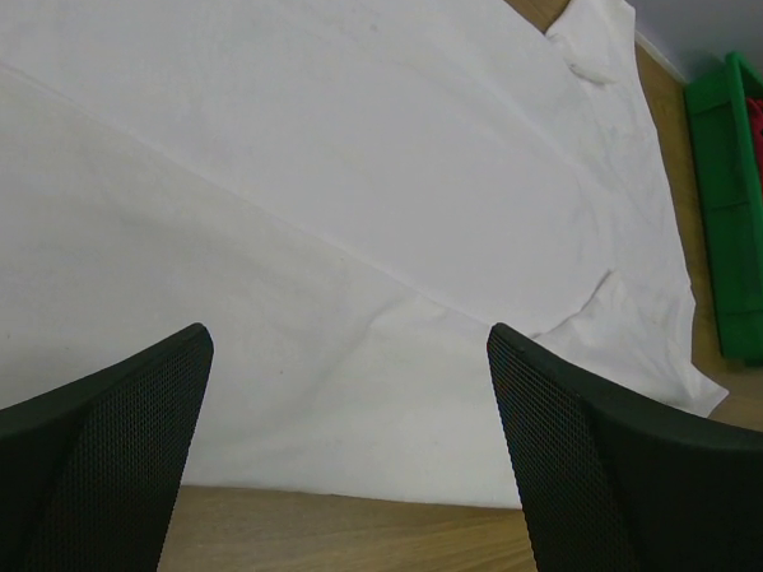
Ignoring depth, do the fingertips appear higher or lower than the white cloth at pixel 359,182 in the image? Lower.
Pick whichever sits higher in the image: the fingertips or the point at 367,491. The fingertips.
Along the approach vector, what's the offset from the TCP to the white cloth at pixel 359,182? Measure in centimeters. ~13.4 cm.
